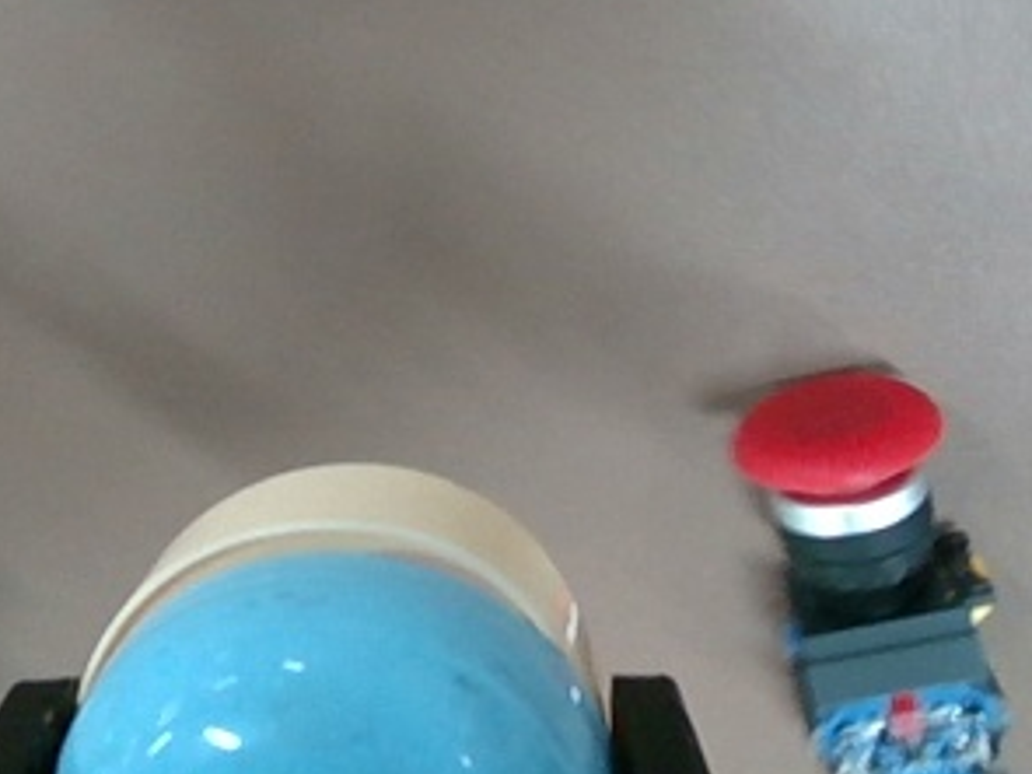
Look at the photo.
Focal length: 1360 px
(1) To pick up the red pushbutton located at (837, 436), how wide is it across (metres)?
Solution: About 0.036 meters.
